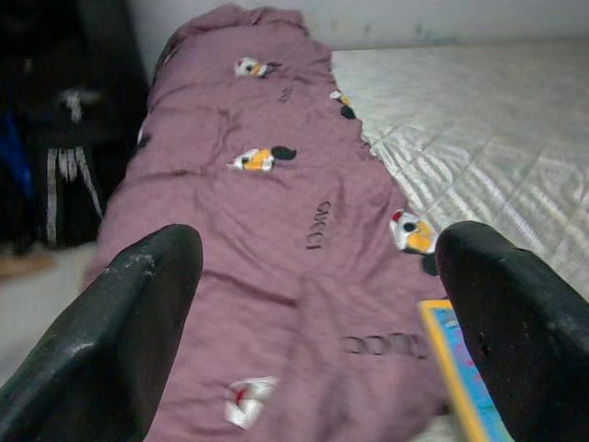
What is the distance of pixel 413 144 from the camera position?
773 millimetres

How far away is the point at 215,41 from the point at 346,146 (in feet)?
2.013

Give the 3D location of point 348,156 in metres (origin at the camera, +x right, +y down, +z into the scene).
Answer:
(0.095, -0.118, 0.683)

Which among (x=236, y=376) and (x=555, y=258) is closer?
(x=236, y=376)

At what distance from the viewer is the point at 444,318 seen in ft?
1.269

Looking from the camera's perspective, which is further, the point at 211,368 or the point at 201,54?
the point at 201,54

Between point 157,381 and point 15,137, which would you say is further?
point 15,137

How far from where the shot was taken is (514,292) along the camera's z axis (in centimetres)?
6.8

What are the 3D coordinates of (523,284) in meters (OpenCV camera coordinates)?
(0.041, 0.012, 0.067)

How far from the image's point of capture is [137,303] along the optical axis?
0.064 metres

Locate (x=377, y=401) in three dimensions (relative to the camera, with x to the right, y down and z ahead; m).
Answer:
(0.067, 0.147, 0.305)

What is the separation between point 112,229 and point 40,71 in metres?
0.627

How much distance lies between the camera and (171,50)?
112.5 centimetres

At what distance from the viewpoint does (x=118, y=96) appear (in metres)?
1.024

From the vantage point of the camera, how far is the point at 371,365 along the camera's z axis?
32.8cm

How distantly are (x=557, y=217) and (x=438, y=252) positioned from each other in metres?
0.603

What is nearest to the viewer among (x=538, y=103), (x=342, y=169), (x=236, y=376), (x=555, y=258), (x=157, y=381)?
(x=157, y=381)

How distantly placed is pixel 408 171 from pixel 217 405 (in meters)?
0.520

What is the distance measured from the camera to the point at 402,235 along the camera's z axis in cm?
52.5

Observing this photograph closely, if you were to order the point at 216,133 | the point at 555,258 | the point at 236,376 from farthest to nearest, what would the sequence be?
the point at 216,133
the point at 555,258
the point at 236,376

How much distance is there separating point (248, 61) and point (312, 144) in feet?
1.500

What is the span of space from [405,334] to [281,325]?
0.127 m

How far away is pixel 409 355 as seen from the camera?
345mm
